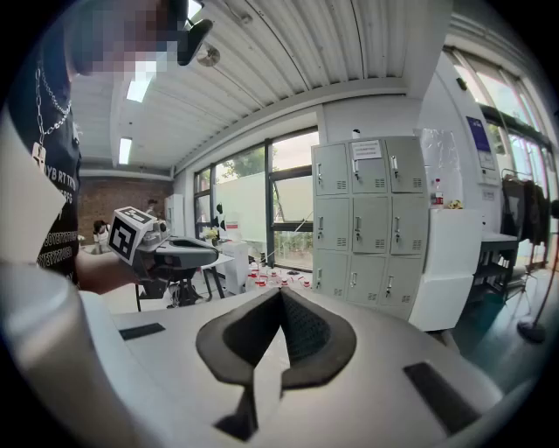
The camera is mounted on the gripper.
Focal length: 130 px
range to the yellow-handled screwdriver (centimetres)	yellow-handled screwdriver not visible
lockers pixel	(x=371, y=227)
